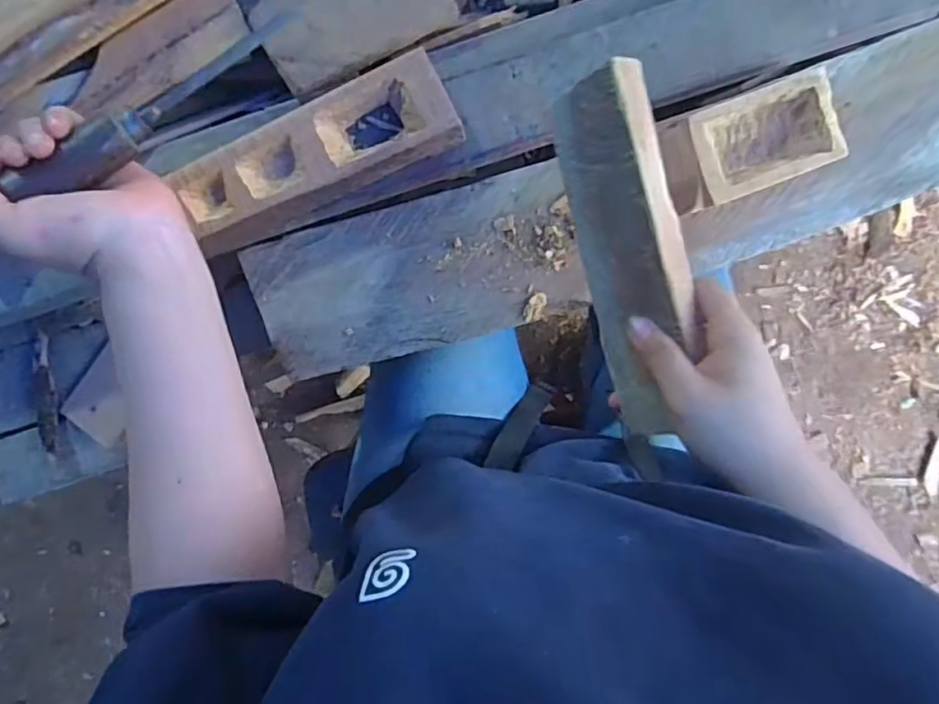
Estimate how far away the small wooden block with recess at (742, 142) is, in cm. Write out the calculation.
Opposite edges: (666, 173), (836, 112)
Physical size ≈ 12.9 cm
Size in pixels = √((836 - 666)² + (173 - 112)²) = 181 px
Focal length ≈ 610 px
Depth = focal length · physical size / size in pixels = 610 · 12.9 / 181 = 43.5 cm
